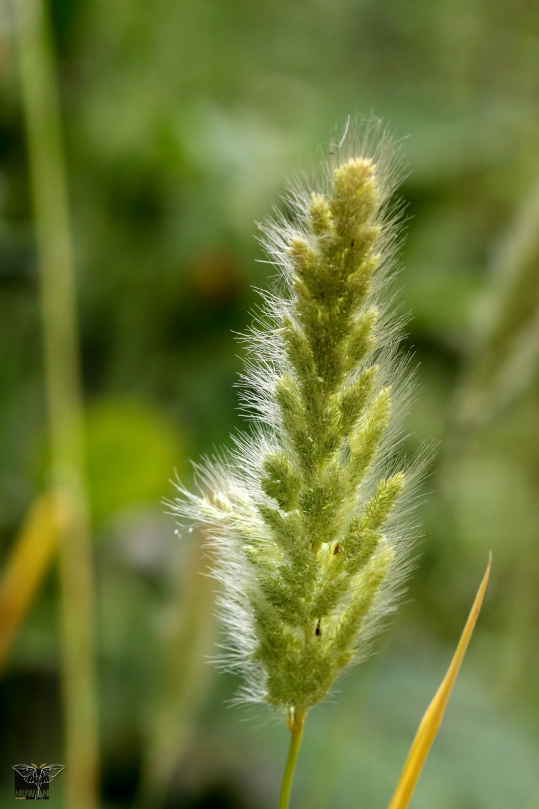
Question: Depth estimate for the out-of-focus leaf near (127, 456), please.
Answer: about 27.8 cm

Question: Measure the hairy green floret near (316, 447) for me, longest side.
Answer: about 5.5 cm

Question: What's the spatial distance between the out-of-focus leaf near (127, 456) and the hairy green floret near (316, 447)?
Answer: about 15.8 cm

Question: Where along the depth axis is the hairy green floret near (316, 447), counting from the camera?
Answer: about 12.4 cm

